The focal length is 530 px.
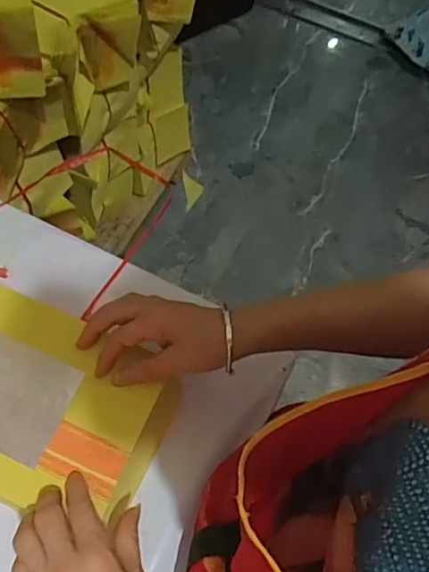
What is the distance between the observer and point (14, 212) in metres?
0.559

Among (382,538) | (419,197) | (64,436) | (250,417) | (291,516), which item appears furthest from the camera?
(419,197)

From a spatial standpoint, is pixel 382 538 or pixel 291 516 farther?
pixel 291 516

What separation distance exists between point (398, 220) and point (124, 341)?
159.4 centimetres

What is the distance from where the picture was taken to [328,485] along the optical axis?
0.957 feet

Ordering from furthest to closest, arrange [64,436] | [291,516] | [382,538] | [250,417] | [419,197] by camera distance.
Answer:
[419,197], [250,417], [64,436], [291,516], [382,538]

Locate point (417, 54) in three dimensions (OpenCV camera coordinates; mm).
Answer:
(683, -796, 2105)

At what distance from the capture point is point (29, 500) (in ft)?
1.219

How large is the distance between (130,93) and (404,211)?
106.5cm

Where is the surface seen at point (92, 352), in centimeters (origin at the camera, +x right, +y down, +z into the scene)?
(-10.8, 5.9, 43.6)

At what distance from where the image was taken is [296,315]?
41.8 centimetres

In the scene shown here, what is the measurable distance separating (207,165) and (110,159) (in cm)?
52.8

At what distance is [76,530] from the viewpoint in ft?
1.046

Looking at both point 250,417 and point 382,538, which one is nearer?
point 382,538

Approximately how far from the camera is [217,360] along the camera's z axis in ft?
1.386

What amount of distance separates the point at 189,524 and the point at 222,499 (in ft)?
0.219

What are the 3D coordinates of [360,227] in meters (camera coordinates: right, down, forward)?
(0.441, -0.169, 1.806)

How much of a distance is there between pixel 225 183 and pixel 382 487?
1599 millimetres

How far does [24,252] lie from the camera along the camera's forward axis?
0.542 metres

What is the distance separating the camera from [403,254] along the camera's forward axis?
1.795m

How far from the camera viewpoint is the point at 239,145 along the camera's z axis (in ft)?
6.070

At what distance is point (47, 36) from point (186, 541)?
78.3cm

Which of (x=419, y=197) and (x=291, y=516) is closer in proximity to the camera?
(x=291, y=516)
